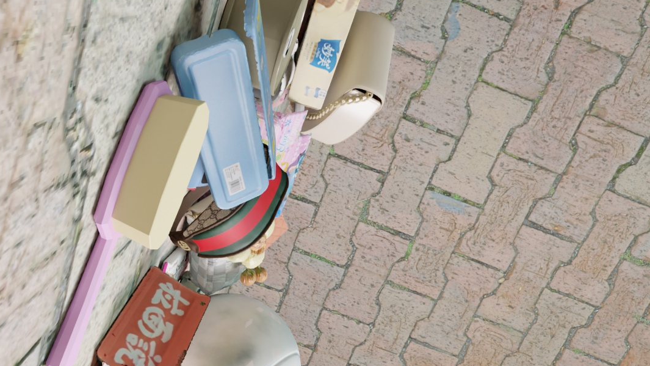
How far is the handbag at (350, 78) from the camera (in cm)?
95.0
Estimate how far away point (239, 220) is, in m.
0.64
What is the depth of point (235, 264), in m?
0.76
